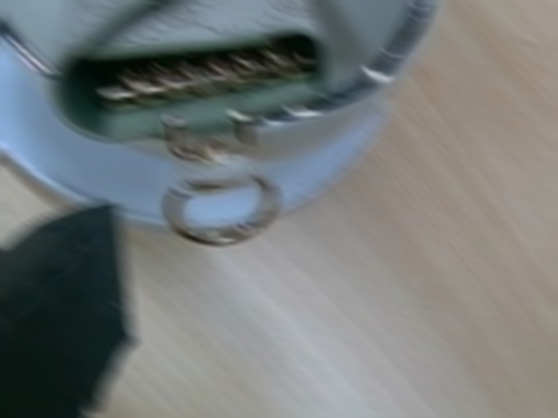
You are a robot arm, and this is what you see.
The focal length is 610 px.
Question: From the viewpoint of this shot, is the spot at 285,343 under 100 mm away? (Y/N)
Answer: N.

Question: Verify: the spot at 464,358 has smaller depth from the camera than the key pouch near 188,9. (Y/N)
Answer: N.

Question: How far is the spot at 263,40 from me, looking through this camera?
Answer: 149 mm.

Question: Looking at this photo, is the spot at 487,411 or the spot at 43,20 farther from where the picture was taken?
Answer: The spot at 487,411.

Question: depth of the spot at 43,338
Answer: 72 mm.

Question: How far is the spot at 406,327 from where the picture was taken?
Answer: 240 mm.

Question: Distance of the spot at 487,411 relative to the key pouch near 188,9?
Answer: 191 mm.

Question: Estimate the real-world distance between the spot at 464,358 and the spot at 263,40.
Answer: 160 mm.

